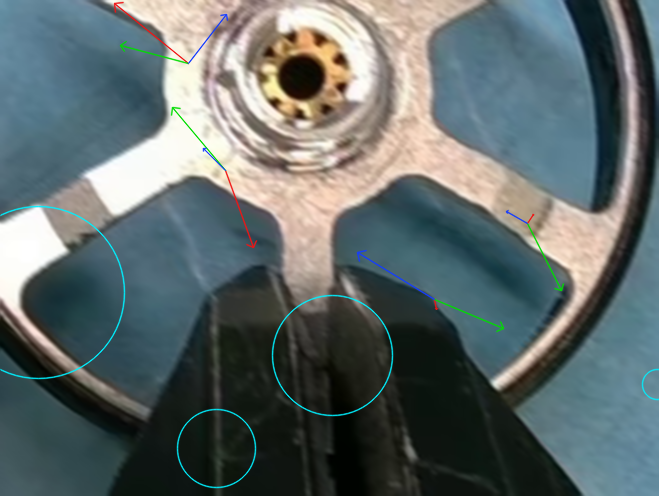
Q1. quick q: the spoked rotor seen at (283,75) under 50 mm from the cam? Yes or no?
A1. No.

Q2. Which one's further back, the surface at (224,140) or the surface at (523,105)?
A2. The surface at (523,105).

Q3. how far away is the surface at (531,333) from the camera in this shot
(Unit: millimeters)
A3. 132 mm.

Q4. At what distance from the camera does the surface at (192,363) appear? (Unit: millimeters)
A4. 82 mm.

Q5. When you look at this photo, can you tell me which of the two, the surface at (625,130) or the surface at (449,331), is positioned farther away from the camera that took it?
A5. The surface at (625,130).

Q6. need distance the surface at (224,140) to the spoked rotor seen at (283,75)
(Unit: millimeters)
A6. 10 mm.

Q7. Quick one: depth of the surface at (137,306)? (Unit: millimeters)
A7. 124 mm.

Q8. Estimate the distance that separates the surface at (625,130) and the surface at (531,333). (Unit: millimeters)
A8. 32 mm.

